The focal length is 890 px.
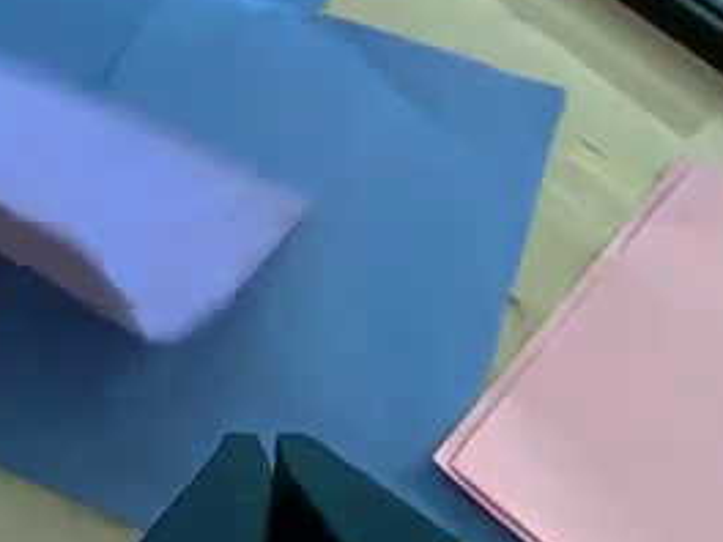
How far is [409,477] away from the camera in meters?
0.39

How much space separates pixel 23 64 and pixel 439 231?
0.24 meters

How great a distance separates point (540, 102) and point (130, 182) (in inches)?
9.00

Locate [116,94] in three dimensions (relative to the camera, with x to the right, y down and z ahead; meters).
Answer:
(-0.132, -0.095, 0.468)

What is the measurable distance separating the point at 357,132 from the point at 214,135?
0.07m

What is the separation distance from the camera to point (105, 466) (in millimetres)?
365

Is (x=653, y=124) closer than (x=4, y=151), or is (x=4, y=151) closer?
(x=4, y=151)

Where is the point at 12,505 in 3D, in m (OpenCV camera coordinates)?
(-0.146, 0.098, 0.348)

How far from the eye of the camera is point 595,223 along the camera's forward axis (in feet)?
1.57

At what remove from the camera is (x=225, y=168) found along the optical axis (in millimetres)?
455

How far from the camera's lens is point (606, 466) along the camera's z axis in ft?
1.33

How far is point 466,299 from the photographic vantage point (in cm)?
44.0

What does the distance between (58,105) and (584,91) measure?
11.32 inches

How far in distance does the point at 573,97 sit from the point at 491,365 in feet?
0.58

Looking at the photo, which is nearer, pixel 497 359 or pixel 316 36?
pixel 497 359

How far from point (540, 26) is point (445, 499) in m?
0.29

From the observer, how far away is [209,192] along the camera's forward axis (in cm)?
44.5

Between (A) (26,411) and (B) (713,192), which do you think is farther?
(B) (713,192)

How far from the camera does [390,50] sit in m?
0.52

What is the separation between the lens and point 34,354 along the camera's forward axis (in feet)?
1.26

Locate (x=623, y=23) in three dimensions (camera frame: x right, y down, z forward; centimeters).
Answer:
(14.7, -14.2, 55.9)
